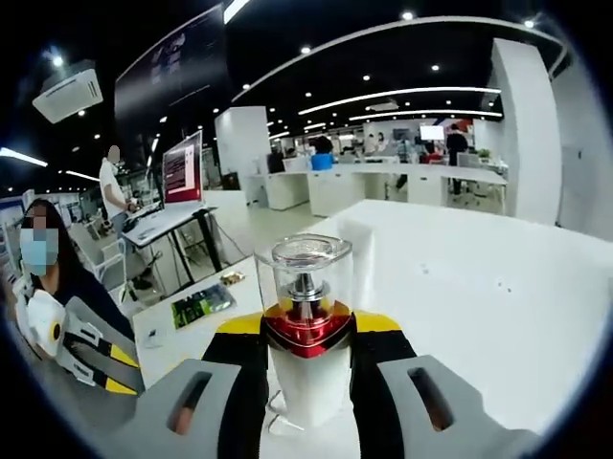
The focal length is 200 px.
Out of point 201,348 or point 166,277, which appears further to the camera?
point 166,277

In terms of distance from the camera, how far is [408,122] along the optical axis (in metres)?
4.80

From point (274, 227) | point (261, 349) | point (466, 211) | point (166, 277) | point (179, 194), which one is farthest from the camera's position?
point (274, 227)

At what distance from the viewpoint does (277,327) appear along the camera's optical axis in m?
0.08

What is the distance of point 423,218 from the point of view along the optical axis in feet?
2.40

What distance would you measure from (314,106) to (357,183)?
3.62 meters

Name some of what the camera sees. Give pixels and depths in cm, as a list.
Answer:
- pump bottle (304, 315): 8.0 cm

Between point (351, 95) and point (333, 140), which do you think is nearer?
point (351, 95)

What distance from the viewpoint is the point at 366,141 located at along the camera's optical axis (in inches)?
211.59

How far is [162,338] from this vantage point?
0.29 m

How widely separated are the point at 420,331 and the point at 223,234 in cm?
199.6

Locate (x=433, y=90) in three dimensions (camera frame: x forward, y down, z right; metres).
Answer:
(3.282, -3.201, 2.947)

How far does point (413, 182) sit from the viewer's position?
79.16 inches

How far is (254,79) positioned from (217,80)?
3731 mm

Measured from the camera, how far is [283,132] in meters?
5.20

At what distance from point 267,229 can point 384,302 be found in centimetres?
279.9

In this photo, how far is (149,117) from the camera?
0.47m

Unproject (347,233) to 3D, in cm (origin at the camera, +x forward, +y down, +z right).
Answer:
(28.2, 1.1, 5.5)
